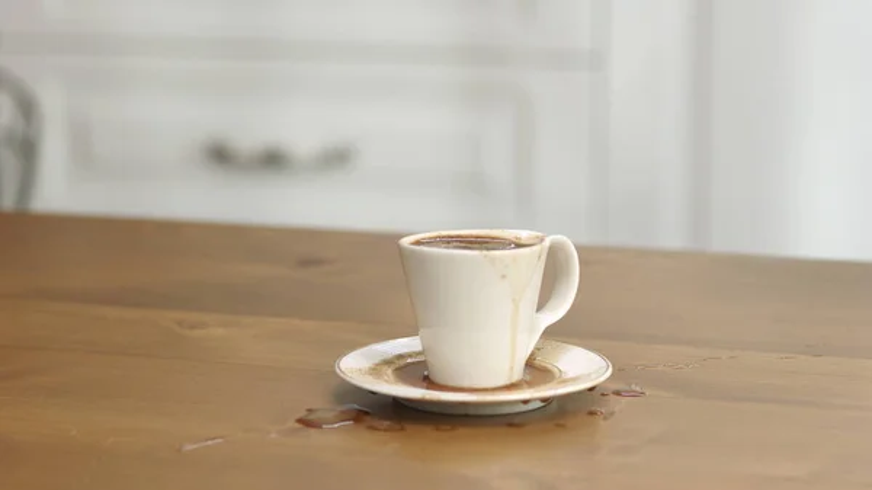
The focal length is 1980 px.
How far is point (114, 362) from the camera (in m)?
0.991
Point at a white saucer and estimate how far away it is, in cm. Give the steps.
Pixel: (414, 388)
Opposite edges: (336, 371), (606, 377)
Apparent size = √((606 − 336)² + (377 − 371)²) = 270 px
Physical size ≈ 12.4 cm
Depth = focal length × physical size / apparent size = 1980 × 12.4 / 270 = 90.9 cm
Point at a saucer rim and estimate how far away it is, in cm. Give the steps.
Pixel: (480, 394)
Opposite edges: (337, 374), (605, 380)
Apparent size = √((605 − 337)² + (380 − 374)²) = 268 px
Physical size ≈ 11.6 cm
Depth = focal length × physical size / apparent size = 1980 × 11.6 / 268 = 85.7 cm
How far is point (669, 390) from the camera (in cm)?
93.2
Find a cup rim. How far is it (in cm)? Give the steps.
Pixel: (478, 231)
Opposite edges: (397, 242), (547, 237)
Apparent size = √((547 − 397)² + (242 − 237)²) = 150 px
Physical size ≈ 6.9 cm
Depth = focal length × physical size / apparent size = 1980 × 6.9 / 150 = 91.1 cm
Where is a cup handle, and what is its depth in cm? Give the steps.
Pixel: (560, 284)
Opposite edges: (531, 351), (568, 239)
Apparent size = √((568 − 531)² + (351 − 239)²) = 118 px
Physical size ≈ 5.6 cm
Depth = focal length × physical size / apparent size = 1980 × 5.6 / 118 = 94.0 cm
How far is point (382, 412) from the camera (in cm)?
89.4
